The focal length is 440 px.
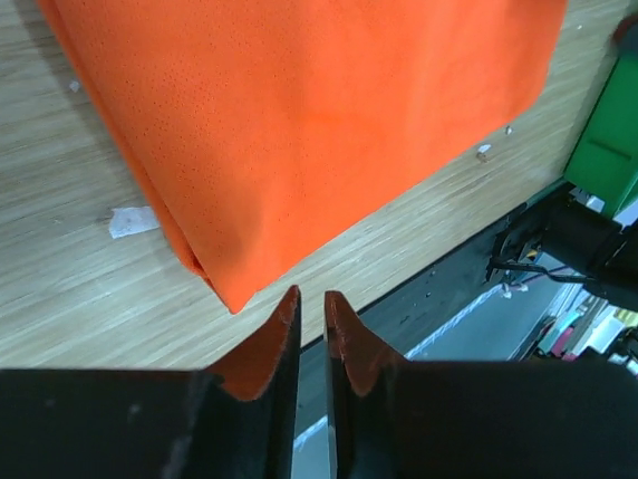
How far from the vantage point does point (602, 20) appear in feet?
1.022

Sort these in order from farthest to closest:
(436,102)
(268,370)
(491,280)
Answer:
(491,280) → (436,102) → (268,370)

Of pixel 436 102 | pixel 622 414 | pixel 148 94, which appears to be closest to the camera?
pixel 622 414

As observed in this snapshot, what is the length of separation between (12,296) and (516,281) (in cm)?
49.3

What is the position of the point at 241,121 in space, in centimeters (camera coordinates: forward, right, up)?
(14.6, -2.6, 3.9)

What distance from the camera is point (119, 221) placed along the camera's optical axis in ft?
0.501

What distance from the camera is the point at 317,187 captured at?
0.190 meters

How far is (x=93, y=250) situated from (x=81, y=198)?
2.1 centimetres

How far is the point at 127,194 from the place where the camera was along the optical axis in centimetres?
14.9

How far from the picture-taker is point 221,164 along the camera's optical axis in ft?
0.492

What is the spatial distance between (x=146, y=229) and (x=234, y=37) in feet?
0.247

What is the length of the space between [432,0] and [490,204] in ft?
0.739

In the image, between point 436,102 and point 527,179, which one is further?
point 527,179

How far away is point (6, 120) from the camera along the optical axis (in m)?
0.115

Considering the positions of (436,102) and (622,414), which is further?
(436,102)

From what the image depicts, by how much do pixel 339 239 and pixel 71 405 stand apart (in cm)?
21.8

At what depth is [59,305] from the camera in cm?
15.6

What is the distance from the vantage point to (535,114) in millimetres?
325

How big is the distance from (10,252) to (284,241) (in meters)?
0.100

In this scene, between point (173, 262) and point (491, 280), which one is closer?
point (173, 262)

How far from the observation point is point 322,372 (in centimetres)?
32.2

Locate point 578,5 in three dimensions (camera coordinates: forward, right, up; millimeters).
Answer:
(275, 166, 150)

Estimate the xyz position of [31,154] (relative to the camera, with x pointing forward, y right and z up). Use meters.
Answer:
(0.124, -0.081, 0.024)
